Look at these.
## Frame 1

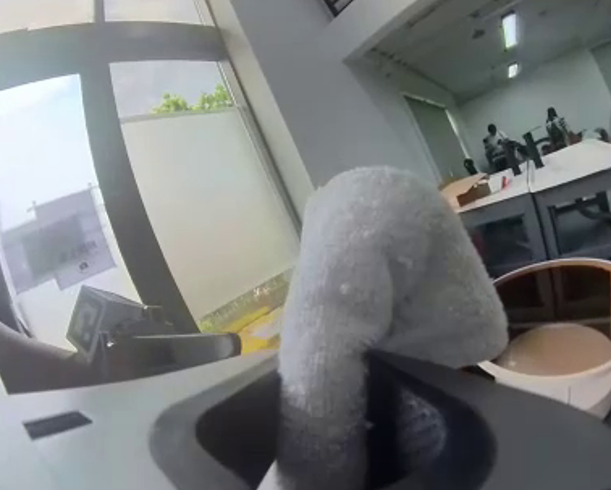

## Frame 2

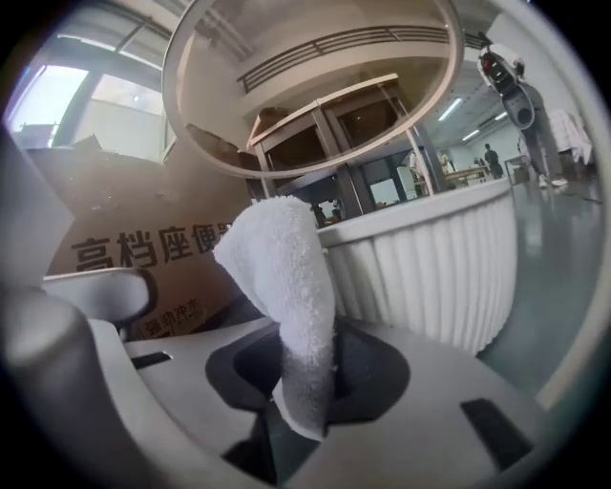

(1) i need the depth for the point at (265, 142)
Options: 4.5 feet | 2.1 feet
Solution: 2.1 feet
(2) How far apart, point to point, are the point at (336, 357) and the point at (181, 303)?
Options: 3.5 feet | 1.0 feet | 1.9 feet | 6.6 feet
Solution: 1.0 feet
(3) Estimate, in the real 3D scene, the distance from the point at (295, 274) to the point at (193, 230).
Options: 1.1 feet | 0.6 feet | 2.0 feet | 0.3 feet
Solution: 1.1 feet
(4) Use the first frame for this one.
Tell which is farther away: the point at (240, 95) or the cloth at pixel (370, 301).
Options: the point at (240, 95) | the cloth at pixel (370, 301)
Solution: the point at (240, 95)
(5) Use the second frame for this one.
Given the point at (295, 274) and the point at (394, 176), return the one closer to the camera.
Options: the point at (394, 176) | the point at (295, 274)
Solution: the point at (295, 274)
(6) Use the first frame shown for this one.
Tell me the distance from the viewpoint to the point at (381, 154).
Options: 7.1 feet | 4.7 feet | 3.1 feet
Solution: 7.1 feet
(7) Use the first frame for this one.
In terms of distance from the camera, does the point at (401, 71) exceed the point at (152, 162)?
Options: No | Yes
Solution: Yes
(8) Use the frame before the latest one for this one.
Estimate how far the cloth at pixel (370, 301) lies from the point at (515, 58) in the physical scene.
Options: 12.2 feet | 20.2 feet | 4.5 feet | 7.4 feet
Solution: 20.2 feet
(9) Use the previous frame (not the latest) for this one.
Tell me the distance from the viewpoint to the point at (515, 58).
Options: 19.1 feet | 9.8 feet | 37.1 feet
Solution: 9.8 feet
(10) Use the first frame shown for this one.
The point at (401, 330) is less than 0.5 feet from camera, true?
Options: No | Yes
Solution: Yes
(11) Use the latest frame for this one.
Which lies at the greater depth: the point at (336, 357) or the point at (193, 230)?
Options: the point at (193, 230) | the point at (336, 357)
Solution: the point at (193, 230)
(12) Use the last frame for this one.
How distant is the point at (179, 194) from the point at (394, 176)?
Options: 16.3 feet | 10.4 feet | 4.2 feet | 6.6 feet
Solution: 4.2 feet
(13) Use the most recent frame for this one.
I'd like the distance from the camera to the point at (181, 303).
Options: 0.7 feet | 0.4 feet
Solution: 0.7 feet
